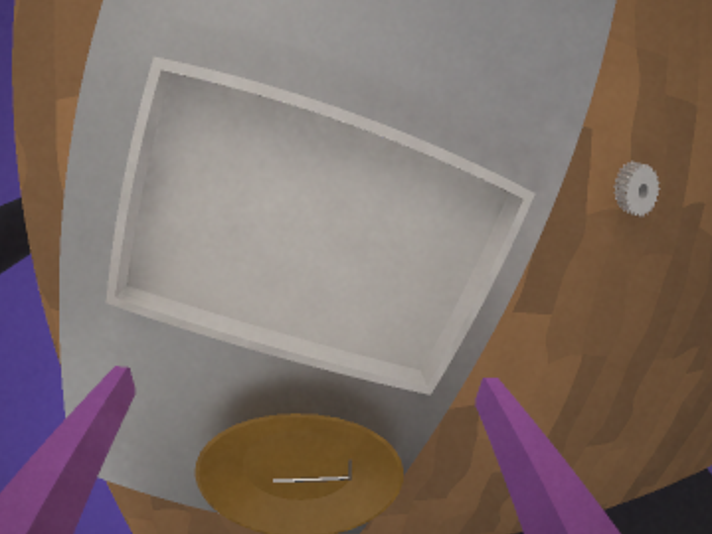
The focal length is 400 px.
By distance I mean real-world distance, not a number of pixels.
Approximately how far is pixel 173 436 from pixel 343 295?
165 mm

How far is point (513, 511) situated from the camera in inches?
13.26

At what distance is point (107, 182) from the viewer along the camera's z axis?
18.1 centimetres

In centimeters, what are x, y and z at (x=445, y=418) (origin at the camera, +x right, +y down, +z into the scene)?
(6.6, 10.7, 26.9)

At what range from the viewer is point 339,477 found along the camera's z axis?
0.272 m

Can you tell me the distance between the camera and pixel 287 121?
0.181m

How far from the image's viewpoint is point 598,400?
0.945ft

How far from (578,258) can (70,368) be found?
347mm

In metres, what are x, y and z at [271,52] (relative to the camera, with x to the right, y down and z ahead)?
(-0.037, -0.103, 0.170)

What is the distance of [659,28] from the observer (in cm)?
18.1

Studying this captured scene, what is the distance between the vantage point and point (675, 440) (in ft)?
1.138

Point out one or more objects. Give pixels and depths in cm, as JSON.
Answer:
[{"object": "gear", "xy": [629, 188], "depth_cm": 20.6}, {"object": "tray", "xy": [305, 228], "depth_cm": 20.2}, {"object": "plate", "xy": [299, 453], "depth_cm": 26.0}, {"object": "hex key", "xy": [319, 477], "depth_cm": 27.2}]

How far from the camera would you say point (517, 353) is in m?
0.254
